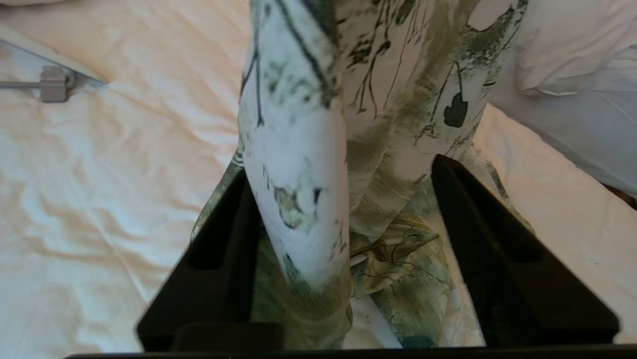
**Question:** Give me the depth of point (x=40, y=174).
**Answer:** 35.5 centimeters.

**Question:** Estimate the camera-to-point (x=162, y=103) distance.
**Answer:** 44.0 centimeters.

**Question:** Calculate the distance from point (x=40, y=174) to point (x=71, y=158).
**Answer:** 3.4 centimeters.

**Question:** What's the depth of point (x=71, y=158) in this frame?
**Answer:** 37.2 centimeters.

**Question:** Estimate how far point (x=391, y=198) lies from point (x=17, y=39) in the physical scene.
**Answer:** 51.5 centimeters.

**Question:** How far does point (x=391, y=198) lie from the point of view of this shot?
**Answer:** 24.5 centimeters.

